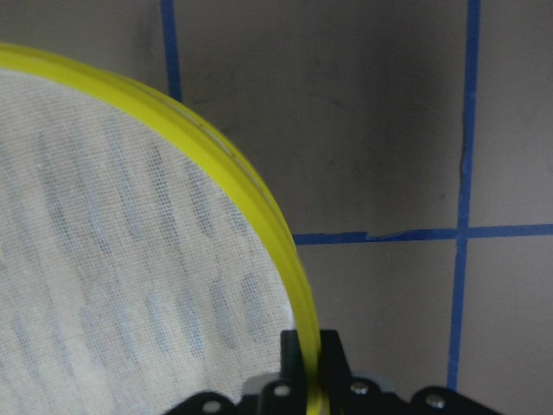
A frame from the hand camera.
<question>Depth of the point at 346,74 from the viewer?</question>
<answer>Approximately 12.5 inches</answer>
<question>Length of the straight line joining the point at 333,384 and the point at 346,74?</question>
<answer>Approximately 10.1 inches</answer>
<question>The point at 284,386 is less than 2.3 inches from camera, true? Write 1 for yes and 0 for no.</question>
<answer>0</answer>
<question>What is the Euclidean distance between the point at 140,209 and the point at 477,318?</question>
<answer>Approximately 13.1 inches</answer>
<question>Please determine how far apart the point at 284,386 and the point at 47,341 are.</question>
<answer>Approximately 4.6 inches</answer>
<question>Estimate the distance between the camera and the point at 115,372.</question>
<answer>Approximately 6.9 inches</answer>
